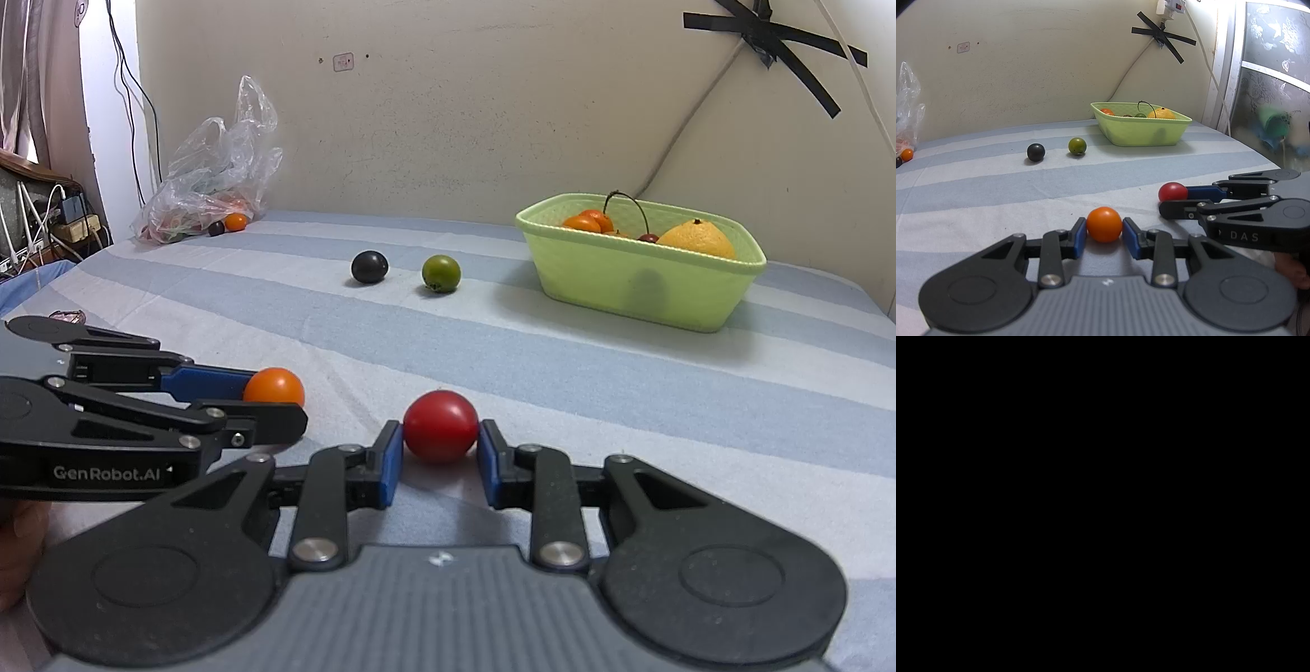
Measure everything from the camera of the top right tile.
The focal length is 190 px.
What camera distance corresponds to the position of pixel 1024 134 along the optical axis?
0.354 metres

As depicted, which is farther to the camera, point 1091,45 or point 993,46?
point 1091,45

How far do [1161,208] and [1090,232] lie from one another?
75 millimetres

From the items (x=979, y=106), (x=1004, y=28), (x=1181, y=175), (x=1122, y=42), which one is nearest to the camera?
(x=1181, y=175)

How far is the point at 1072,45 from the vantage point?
1.181ft

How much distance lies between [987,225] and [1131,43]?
0.491m

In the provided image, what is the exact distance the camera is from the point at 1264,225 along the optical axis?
0.081 meters

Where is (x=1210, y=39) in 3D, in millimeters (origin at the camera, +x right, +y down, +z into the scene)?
(346, -465, 451)

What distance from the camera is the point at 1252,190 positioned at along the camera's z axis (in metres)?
0.144

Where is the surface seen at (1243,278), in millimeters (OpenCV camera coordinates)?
(50, 37, 50)

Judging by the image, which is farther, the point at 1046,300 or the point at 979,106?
the point at 979,106

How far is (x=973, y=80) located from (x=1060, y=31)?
0.742 feet

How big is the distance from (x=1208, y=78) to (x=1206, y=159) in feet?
1.396

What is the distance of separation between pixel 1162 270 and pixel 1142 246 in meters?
0.038

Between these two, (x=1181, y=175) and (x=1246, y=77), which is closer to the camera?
(x=1181, y=175)

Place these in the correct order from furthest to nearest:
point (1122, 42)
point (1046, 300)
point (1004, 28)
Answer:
point (1122, 42), point (1004, 28), point (1046, 300)

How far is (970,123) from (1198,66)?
0.682 m

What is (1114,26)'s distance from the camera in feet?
1.185

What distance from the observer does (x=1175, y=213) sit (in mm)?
166

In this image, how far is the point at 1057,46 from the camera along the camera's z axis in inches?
13.78

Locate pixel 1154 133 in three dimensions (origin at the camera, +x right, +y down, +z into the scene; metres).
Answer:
(0.078, -0.074, 0.307)

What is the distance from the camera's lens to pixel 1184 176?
0.823ft

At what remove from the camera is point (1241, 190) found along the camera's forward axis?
15.3 cm
